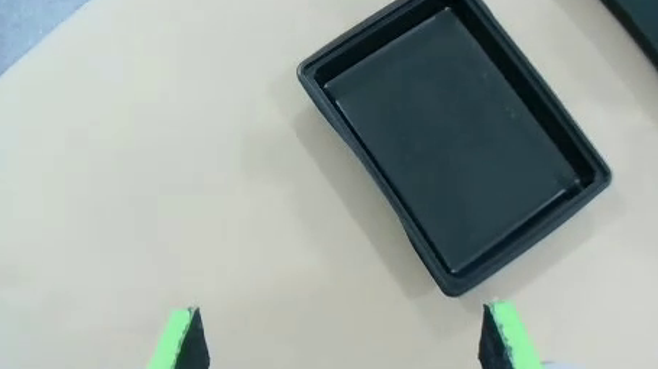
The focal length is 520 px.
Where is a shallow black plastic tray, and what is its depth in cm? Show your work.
Location: (473, 149)
Edges: (378, 13), (534, 242)
Size in pixels = √((534 - 378)² + (242 - 13)²) = 277 px
Real size ≈ 18.7 cm
Distance = focal length · real size / size in pixels = 520 · 18.7 / 277 = 35.1 cm
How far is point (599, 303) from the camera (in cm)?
32.9
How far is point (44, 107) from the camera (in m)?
0.401
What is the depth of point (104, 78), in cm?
40.0
